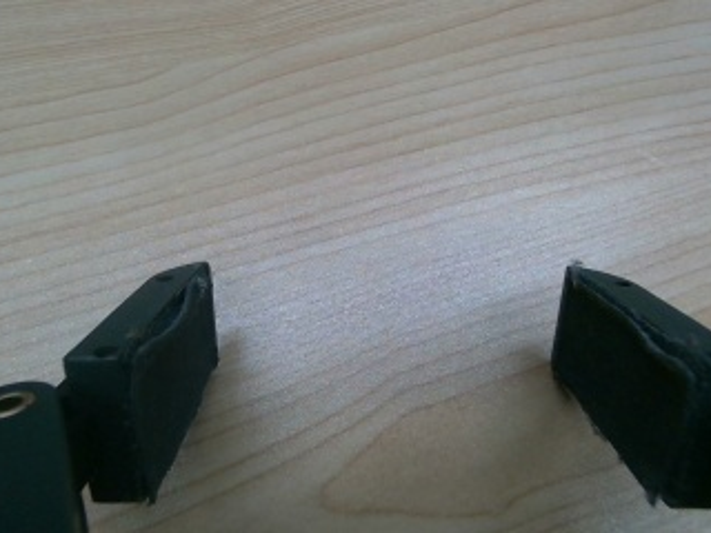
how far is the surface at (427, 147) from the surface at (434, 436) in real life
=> 7.8 centimeters
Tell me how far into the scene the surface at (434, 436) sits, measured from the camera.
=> 10.4 centimeters
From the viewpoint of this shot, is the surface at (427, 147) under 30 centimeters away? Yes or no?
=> Yes
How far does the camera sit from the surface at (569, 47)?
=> 16.0 centimeters
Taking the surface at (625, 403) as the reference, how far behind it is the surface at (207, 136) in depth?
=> 6.0 centimeters
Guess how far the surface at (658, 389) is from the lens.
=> 6.9 centimeters
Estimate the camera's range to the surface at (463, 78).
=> 15.2 centimeters
